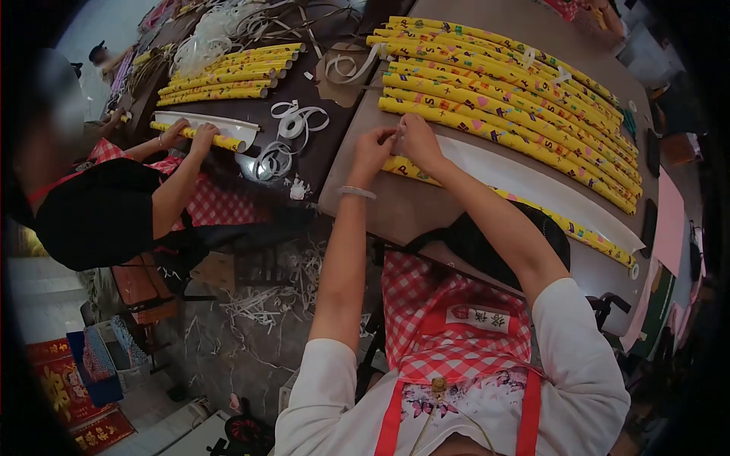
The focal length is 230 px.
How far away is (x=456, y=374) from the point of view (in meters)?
0.235

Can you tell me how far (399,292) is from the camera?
0.530 m

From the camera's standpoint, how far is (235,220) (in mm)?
646

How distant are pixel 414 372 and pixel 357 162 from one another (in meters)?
0.322

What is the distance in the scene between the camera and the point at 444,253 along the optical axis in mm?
413

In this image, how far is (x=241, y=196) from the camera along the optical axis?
671 mm

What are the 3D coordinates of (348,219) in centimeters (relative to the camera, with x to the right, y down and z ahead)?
(-2.4, -1.4, 34.5)

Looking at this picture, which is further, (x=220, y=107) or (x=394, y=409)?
(x=220, y=107)

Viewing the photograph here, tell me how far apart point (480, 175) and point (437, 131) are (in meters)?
0.121

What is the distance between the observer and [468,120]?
37.5 centimetres

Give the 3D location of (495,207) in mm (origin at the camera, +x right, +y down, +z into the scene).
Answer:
(170, -27, 269)

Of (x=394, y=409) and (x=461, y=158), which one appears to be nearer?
(x=394, y=409)

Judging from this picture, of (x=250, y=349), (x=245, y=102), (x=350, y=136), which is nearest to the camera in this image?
(x=350, y=136)

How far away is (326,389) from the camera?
0.216 m

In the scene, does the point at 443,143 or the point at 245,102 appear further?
the point at 245,102

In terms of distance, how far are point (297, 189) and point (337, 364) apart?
0.350 m

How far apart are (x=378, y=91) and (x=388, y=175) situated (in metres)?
0.196

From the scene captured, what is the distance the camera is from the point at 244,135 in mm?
493

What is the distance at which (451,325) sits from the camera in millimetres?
424

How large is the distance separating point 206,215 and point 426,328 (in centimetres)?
62.2

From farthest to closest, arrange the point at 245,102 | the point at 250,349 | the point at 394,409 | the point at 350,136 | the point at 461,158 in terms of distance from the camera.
the point at 250,349 > the point at 245,102 > the point at 350,136 > the point at 461,158 > the point at 394,409

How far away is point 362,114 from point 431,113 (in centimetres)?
14.3

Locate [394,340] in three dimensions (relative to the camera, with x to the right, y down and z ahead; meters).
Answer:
(0.069, 0.256, 0.487)
